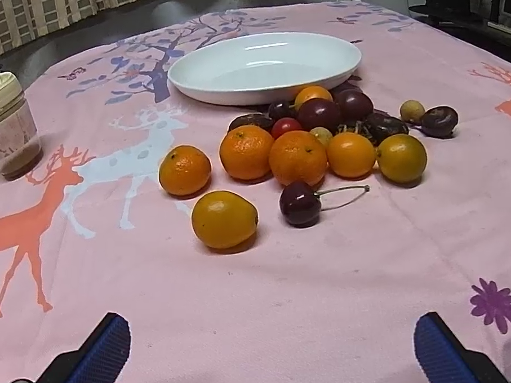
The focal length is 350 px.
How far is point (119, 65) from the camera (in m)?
0.586
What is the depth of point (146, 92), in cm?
46.0
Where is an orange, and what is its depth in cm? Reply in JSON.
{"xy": [296, 155], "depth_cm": 24.2}
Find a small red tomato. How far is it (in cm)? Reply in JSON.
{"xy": [287, 120], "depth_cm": 29.2}
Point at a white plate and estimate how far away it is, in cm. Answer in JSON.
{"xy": [268, 66], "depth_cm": 46.7}
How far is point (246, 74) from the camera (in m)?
0.454
